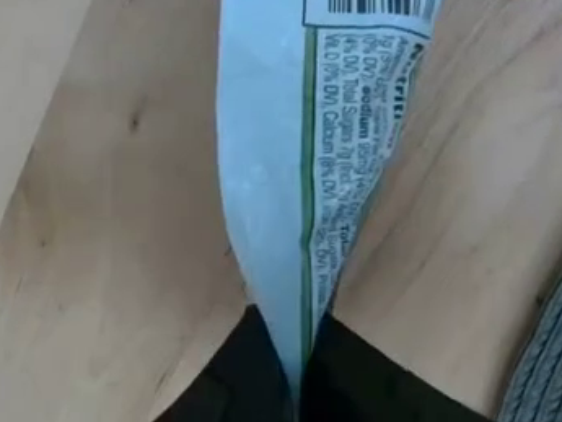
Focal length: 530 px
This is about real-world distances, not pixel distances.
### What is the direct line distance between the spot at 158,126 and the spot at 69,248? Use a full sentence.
The segment joining the spot at 158,126 and the spot at 69,248 has a length of 33 mm.

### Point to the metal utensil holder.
I can't spot any metal utensil holder.

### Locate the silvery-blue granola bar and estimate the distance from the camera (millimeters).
344,85, 84 mm

